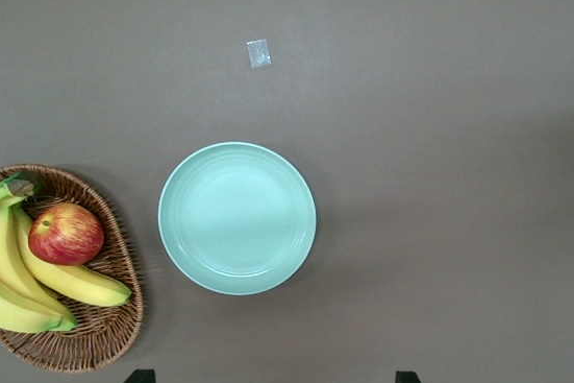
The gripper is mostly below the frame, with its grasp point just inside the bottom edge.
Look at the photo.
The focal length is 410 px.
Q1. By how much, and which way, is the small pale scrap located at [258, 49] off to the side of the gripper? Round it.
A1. 4 cm left

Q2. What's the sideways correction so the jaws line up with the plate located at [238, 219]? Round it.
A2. 7 cm left

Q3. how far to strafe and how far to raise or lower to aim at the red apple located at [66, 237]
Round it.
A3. 26 cm left and 2 cm up

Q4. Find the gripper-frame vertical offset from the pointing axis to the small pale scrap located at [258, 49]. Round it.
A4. 25 cm up

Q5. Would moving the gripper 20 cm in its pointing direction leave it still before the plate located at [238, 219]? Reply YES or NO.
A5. YES

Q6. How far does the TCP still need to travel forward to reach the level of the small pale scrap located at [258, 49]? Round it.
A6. 35 cm

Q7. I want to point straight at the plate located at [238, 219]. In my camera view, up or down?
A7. Up

